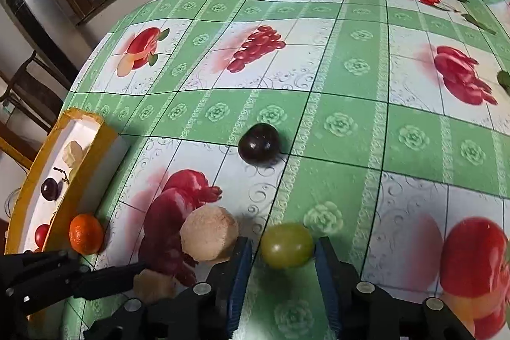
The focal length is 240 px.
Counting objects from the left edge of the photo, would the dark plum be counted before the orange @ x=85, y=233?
No.
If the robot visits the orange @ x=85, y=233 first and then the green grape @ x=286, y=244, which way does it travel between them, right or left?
Right.
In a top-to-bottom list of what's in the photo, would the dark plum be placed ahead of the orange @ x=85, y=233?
Yes.
